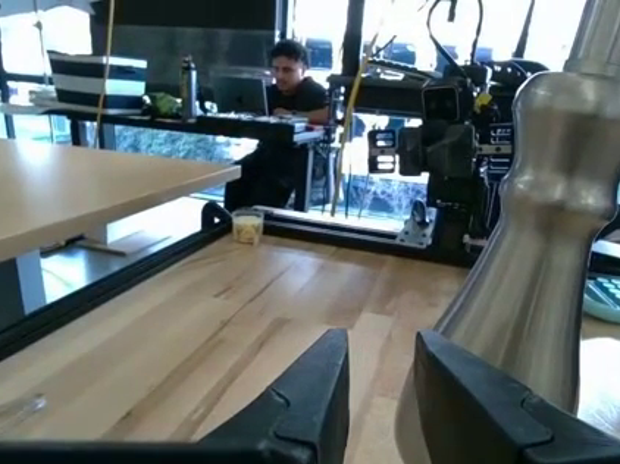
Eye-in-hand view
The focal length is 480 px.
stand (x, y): <559, 220>
